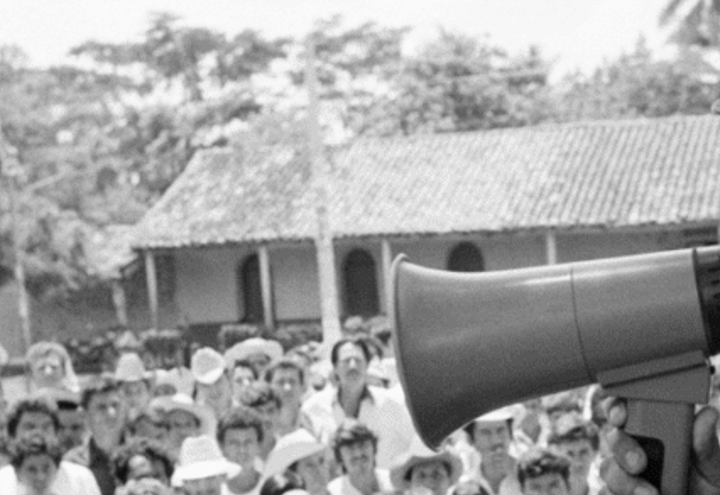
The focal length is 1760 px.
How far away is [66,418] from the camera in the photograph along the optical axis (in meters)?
10.7

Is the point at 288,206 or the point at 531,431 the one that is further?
the point at 288,206

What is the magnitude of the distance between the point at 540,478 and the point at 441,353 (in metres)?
5.96

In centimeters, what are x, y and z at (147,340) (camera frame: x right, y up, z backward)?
(-438, -194, -3689)

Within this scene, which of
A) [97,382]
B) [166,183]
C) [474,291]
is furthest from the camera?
[166,183]

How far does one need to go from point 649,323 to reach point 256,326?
35.0 metres

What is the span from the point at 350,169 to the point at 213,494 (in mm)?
29789

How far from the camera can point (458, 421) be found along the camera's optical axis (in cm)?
195

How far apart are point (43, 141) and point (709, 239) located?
26.3 meters

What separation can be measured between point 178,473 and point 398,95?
4685cm

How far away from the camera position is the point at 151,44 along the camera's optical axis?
66.9 m

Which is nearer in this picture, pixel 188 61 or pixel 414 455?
pixel 414 455

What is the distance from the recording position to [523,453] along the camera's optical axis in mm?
8576

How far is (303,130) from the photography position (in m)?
48.0

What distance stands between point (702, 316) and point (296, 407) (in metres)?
9.96

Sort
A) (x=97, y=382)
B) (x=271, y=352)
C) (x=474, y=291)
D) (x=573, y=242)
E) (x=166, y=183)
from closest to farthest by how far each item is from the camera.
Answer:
1. (x=474, y=291)
2. (x=97, y=382)
3. (x=271, y=352)
4. (x=573, y=242)
5. (x=166, y=183)

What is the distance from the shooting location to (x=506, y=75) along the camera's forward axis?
2122 inches

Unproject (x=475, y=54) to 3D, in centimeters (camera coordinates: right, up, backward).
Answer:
(358, 591, -5469)

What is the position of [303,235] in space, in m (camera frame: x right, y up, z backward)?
(-1.14, 0.23, -36.24)

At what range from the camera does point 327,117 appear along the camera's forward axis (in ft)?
188

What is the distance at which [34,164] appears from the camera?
50484 millimetres

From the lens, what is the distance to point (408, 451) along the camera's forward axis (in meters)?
10.2

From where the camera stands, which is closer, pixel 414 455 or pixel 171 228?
pixel 414 455
